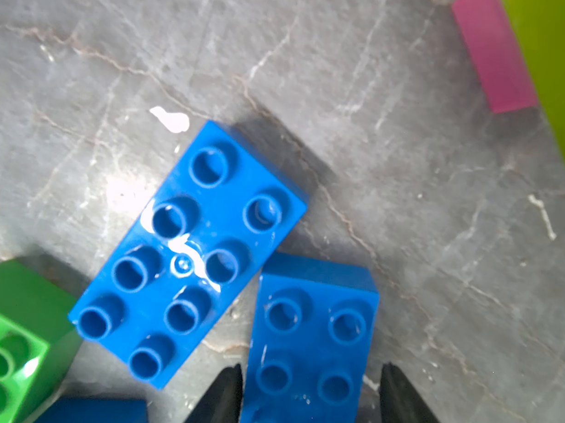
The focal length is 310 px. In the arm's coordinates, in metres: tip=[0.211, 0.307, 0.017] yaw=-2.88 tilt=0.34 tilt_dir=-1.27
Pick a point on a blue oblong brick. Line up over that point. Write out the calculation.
Blue oblong brick: pixel (313, 336)
Spot straight below the gripper: (314, 382)
Gap right in the picture ~ 0.000 m
Gap up in the picture ~ 0.020 m
Picture right, in the arm's axes = (cos(yaw), sin(yaw)) = (cos(-2.88), sin(-2.88)) = (-0.966, -0.259)
Picture up, in the arm's axes = (-sin(yaw), cos(yaw)) = (0.259, -0.966)
Move = gap right * picture right + gap up * picture up = 0.000 * (-0.966, -0.259) + 0.020 * (0.259, -0.966) = (0.005, -0.019) m
New position = tip + move = (0.211, 0.307) + (0.005, -0.019) = (0.216, 0.288) m
Distance to move = sqrt(0.005**2 + (-0.019)**2) = 0.01965 m
Lined up already (within 0.02 m)? 0.01965 < 0.02, so yes
